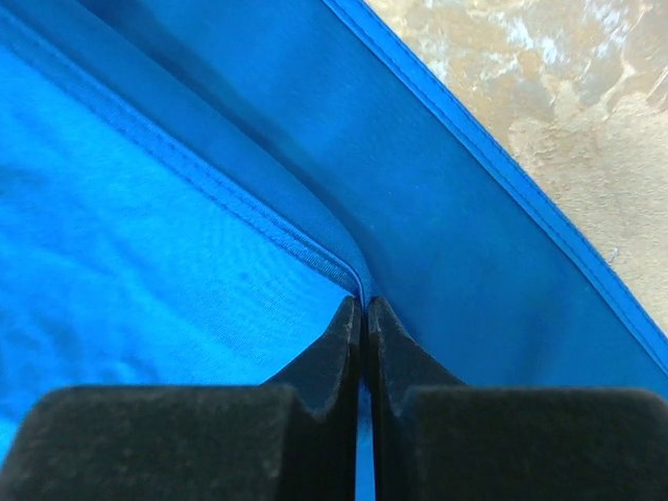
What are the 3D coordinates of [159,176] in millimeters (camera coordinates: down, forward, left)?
(-23, 149, 55)

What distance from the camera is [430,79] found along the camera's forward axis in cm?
13.7

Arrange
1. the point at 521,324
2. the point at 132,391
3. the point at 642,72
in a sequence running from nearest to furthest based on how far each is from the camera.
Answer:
the point at 132,391
the point at 642,72
the point at 521,324

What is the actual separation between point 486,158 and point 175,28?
10.3cm

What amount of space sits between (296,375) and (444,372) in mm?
28

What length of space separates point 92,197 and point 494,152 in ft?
0.428

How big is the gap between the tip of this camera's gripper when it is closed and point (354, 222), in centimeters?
2.7

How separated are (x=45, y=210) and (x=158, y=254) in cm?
3.9

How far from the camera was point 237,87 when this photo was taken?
14.3 cm

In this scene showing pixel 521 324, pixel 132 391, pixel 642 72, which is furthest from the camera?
pixel 521 324

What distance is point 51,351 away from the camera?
174 mm

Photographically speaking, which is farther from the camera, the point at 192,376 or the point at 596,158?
the point at 192,376

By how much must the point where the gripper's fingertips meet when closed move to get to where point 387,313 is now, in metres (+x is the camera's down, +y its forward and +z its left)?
(0.000, -0.026, -0.004)

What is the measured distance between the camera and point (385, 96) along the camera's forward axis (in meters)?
0.141

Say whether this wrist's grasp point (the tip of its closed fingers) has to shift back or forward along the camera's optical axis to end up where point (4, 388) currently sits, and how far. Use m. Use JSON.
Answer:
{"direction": "forward", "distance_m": 0.030}

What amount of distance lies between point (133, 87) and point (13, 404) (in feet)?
0.429

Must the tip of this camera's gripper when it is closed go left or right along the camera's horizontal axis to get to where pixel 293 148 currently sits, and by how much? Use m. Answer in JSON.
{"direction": "left", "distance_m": 0.023}

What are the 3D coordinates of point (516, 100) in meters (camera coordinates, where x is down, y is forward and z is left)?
(-0.047, 0.137, -0.057)

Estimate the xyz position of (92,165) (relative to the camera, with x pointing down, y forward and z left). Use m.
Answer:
(-0.027, 0.150, 0.076)

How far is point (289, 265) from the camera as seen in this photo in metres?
0.154

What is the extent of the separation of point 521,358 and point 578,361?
22 mm

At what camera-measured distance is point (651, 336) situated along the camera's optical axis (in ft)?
0.512

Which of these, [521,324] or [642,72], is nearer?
[642,72]

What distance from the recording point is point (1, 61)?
0.143 m

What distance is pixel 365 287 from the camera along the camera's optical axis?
153 millimetres

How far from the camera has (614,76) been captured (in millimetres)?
133
